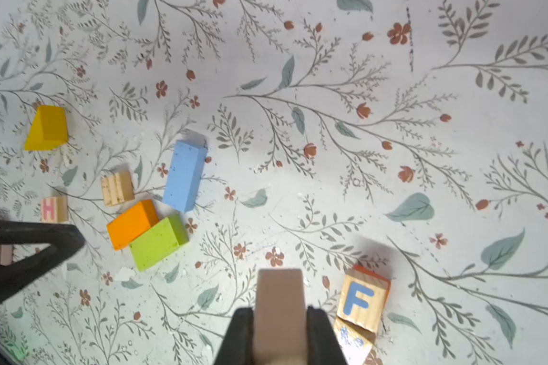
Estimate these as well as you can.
nearer the camera? the tan block at pixel (365, 288) or the blue block at pixel (187, 163)
Options: the blue block | the tan block
the tan block
is the tan block at pixel (365, 288) thinner than 3 inches across
Options: Yes | No
Yes
how far between the blue block at pixel (187, 163) and the tan block at pixel (365, 288)
Options: 27 inches | 7 inches | 14 inches | 52 inches
7 inches
